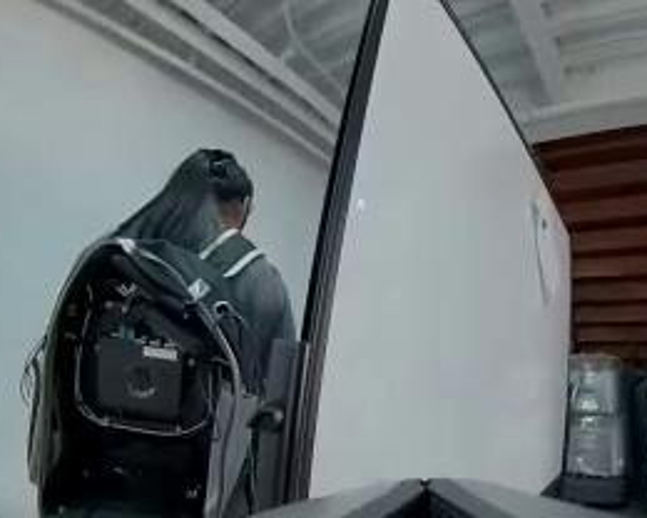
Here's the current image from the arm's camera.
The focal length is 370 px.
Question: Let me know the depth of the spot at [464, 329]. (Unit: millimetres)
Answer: 500 mm.

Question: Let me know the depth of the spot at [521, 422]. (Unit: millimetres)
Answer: 676 mm.

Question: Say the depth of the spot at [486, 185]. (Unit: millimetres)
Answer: 607 mm.

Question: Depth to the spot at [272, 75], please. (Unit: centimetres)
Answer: 202.6 cm.

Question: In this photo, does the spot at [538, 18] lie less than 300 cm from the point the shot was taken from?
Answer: Yes.

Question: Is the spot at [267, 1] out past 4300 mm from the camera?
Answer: No.

